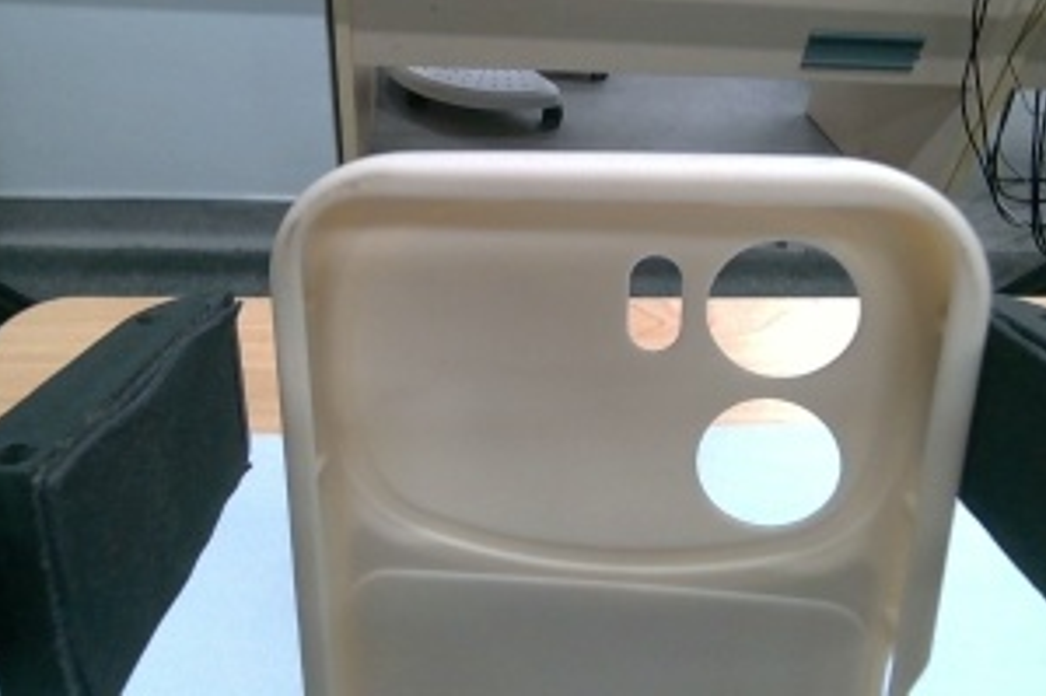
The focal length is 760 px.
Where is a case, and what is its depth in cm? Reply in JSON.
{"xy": [529, 561], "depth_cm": 9.3}
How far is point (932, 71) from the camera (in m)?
1.372
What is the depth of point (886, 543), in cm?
9.0
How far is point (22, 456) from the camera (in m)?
0.061
